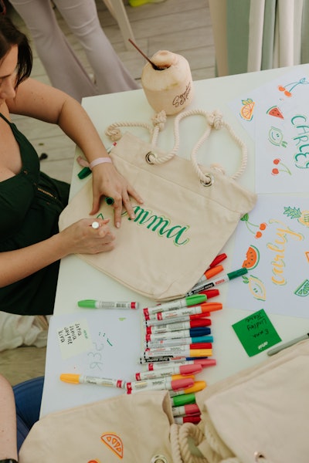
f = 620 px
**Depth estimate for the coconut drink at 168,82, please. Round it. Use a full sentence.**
The distance from the camera to the coconut drink at 168,82 is 131cm.

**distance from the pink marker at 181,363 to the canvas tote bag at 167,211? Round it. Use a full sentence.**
The pink marker at 181,363 and the canvas tote bag at 167,211 sit about 31cm from each other.

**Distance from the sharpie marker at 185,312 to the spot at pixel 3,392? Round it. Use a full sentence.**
The distance of the spot at pixel 3,392 from the sharpie marker at 185,312 is about 37cm.

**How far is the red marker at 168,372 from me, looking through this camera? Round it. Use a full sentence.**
Relative to the camera, the red marker at 168,372 sits at a depth of 110cm.

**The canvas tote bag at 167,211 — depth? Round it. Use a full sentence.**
The range from the camera to the canvas tote bag at 167,211 is 125cm.

